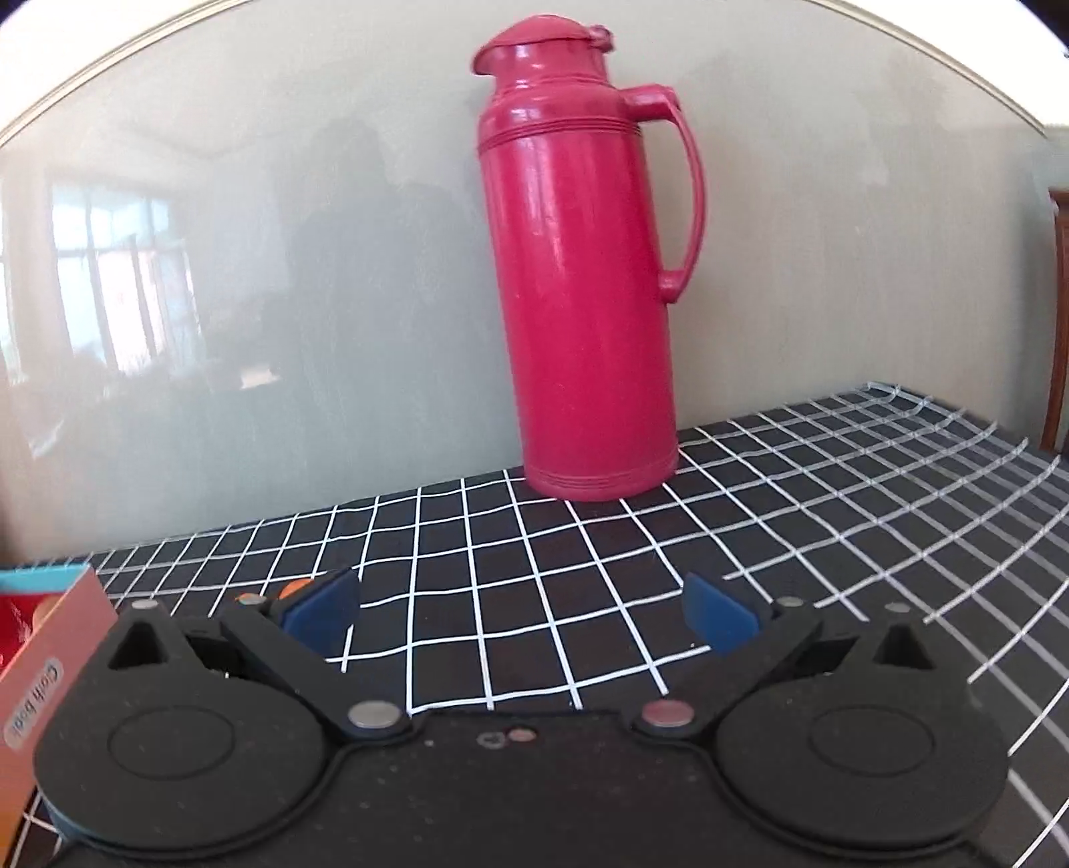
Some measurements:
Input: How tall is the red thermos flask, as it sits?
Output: 36 cm
